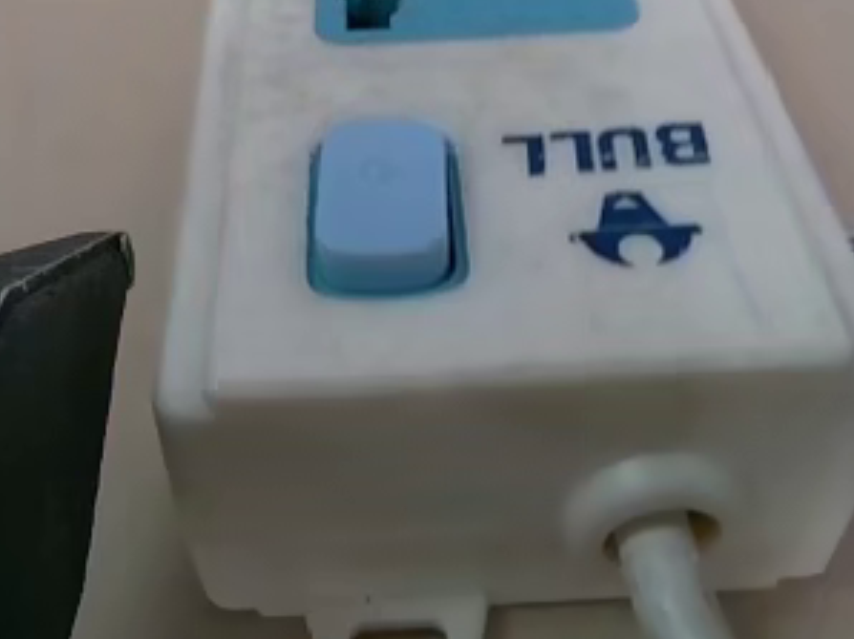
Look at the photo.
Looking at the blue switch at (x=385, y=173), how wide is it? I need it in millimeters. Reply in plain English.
To grasp the blue switch at (x=385, y=173), the gripper must open about 11 millimeters.
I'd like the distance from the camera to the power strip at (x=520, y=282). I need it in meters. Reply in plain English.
The power strip at (x=520, y=282) lies at roughly 0.084 meters from the camera.
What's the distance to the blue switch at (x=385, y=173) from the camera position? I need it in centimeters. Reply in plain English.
The distance between the lens and the blue switch at (x=385, y=173) is 8.9 centimeters.
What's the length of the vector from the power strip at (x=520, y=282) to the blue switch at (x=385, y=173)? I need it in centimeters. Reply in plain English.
The distance from the power strip at (x=520, y=282) to the blue switch at (x=385, y=173) is 1.4 centimeters.
